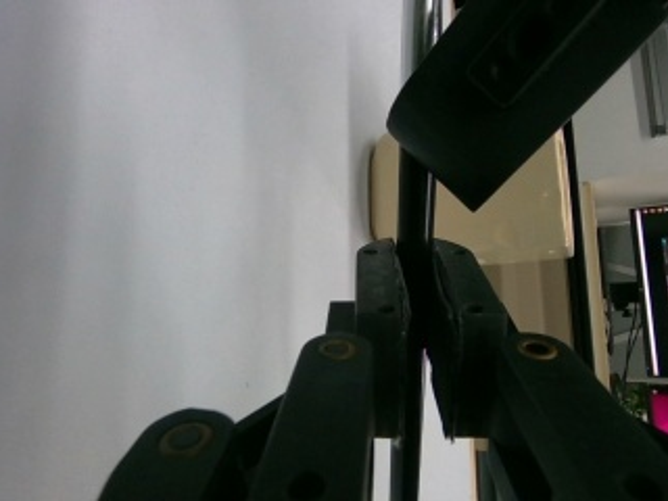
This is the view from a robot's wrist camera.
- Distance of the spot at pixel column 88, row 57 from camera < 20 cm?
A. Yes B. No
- A.
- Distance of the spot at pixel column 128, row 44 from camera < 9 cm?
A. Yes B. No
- B.
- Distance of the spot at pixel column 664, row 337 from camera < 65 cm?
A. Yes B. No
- B.
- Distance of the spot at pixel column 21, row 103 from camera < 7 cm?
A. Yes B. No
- B.
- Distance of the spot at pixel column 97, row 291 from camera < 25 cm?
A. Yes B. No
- A.
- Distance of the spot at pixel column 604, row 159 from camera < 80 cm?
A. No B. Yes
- A.
